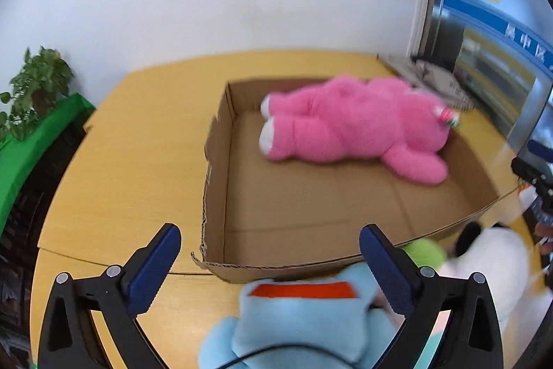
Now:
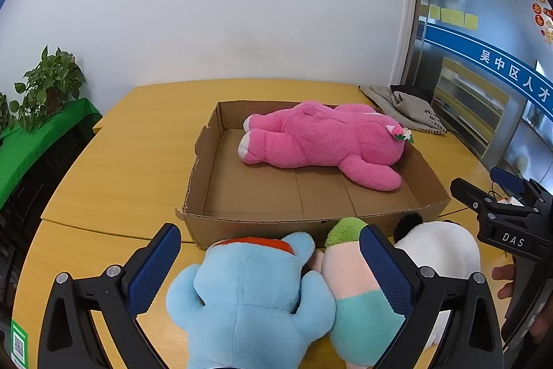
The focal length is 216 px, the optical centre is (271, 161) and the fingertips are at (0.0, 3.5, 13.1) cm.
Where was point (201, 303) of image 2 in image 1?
[244, 365]
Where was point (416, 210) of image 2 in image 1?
[475, 217]
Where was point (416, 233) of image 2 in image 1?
[478, 249]
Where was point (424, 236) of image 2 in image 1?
[487, 253]
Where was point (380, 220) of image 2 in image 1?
[444, 234]
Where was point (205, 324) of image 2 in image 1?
out of view
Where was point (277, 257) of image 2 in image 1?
[337, 309]
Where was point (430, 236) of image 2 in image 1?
[493, 253]
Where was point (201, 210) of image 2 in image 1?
[222, 233]
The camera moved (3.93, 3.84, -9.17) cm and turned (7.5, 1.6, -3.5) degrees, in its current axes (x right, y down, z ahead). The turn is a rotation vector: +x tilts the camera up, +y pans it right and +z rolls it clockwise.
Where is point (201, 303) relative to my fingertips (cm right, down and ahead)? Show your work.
In image 1: (244, 365)
Lens distortion: too large to triangulate
Depth ≈ 18.2 cm
Right of the camera ≈ -7.3 cm
Down from the camera ≈ 14.8 cm
Offset = (right, down, depth) − fingertips = (-7.3, 14.8, 18.2) − (0.0, 3.5, 13.1) = (-7.3, 11.3, 5.1) cm
Would the fingertips close on that exact spot? no
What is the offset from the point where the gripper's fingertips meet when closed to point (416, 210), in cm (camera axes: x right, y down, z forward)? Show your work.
In image 1: (475, 217)
Lens distortion: too large to triangulate
Depth ≈ 27.3 cm
Right of the camera ≈ 22.6 cm
Down from the camera ≈ 7.5 cm
Offset = (right, down, depth) − fingertips = (22.6, 7.5, 27.3) − (0.0, 3.5, 13.1) = (22.6, 4.0, 14.2) cm
Would the fingertips close on that exact spot? no
